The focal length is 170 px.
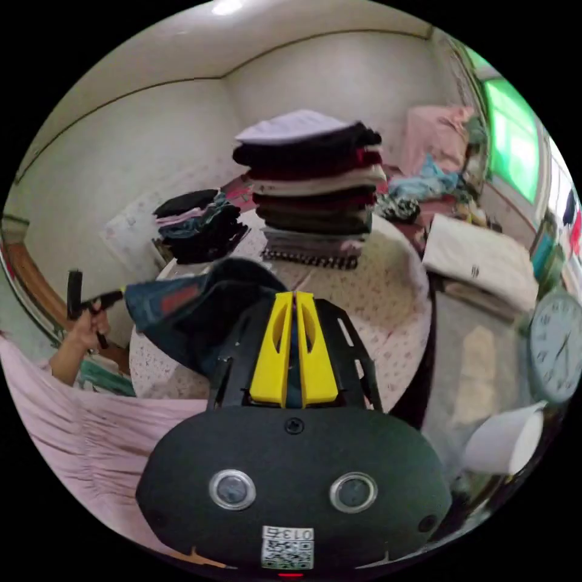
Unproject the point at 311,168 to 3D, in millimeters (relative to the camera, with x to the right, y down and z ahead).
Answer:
(44, -264, 294)

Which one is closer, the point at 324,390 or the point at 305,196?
the point at 324,390

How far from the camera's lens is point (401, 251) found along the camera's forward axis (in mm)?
464

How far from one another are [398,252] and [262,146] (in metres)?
0.48

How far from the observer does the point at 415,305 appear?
34.2 cm

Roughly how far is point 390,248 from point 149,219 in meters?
2.22

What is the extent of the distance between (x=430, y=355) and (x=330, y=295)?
27.3 cm

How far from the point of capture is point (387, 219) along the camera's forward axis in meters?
0.68

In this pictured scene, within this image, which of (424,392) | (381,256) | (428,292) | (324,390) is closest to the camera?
(324,390)

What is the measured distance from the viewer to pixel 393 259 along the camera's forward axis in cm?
45.0

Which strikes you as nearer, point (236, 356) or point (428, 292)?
point (236, 356)

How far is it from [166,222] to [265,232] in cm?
48.7

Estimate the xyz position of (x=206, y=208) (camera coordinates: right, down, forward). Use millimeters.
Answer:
(-338, -349, 581)

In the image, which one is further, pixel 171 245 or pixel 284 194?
pixel 171 245

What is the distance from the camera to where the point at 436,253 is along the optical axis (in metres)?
0.30

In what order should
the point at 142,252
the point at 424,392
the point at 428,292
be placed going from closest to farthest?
the point at 424,392
the point at 428,292
the point at 142,252

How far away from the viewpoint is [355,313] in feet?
1.23

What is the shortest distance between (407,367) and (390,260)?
0.31 metres

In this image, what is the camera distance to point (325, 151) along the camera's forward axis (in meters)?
0.25

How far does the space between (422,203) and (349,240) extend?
0.82 meters

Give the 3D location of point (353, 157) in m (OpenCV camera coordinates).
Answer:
(0.120, -0.263, 0.248)

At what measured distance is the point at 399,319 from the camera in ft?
1.09

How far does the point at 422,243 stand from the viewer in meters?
0.55
